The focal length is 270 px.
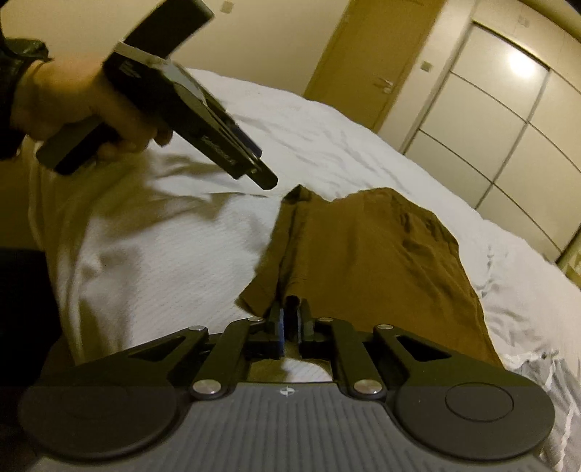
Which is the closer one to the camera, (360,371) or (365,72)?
(360,371)

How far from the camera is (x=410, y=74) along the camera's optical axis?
182.4cm

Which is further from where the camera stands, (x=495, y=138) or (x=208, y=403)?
(x=495, y=138)

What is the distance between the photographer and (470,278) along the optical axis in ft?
1.289

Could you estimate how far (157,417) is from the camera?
43 millimetres

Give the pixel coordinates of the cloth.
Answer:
(299,192)

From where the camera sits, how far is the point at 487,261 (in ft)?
1.658

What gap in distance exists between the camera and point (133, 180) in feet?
0.674

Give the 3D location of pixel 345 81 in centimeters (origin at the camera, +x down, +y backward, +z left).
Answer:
(-160.4, -221.1, -52.4)

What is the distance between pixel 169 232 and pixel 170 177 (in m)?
0.081

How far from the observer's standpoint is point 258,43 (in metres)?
1.723

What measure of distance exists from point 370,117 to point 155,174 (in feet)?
7.855

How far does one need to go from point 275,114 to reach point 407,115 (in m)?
1.846

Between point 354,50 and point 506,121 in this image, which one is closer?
point 506,121

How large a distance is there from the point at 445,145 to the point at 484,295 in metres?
1.953

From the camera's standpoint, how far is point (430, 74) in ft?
5.608

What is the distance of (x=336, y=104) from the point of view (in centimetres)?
233.6

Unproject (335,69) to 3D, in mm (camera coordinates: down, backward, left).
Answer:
(-1780, -2232, -443)
